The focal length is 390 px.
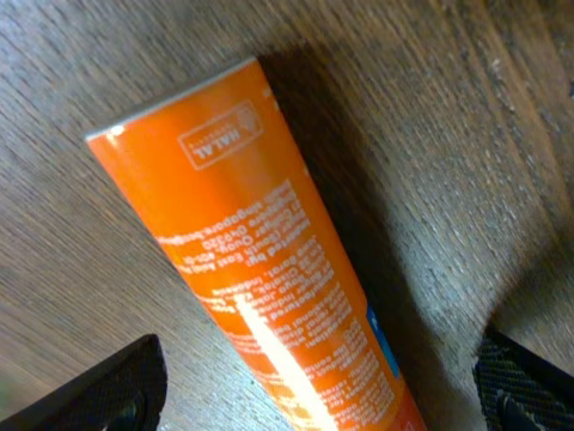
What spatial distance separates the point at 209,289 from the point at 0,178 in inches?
3.03

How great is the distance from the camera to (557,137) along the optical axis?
65 mm

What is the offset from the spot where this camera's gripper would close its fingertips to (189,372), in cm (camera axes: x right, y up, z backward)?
(-4.1, -1.9, -3.9)

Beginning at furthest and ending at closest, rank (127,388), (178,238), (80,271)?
(80,271), (127,388), (178,238)

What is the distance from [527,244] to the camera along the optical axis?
7.7cm

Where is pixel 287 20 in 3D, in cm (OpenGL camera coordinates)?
(0.0, 3.3, -6.7)

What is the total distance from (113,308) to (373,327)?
3.36 inches

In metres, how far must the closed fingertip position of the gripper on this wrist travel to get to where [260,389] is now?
0.04

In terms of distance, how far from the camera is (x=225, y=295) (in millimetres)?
62

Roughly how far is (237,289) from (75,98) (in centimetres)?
5.8

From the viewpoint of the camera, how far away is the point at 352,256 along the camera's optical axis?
8.9cm

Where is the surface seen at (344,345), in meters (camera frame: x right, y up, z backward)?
(0.010, -0.023, -0.069)

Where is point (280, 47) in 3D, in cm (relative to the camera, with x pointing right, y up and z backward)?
(-0.1, 3.0, -6.9)

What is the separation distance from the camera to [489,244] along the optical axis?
0.261 ft

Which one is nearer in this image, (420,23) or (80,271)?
(420,23)

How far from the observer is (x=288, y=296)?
0.06 meters

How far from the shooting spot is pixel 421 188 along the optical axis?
0.254 feet

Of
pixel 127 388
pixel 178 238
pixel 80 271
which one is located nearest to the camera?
pixel 178 238

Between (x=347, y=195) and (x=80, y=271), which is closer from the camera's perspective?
(x=347, y=195)

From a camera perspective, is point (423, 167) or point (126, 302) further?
point (126, 302)

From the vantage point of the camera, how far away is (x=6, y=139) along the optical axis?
98mm

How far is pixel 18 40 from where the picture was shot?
8.2 centimetres

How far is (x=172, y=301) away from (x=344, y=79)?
0.08 meters

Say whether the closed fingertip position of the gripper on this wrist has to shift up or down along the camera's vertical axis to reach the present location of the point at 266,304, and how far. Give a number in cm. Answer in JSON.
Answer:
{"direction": "up", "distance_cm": 2.0}

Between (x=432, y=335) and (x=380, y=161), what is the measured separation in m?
0.05

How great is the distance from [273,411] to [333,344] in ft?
0.27

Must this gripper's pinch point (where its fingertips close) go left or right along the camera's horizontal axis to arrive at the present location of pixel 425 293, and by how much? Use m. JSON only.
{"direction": "right", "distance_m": 0.025}
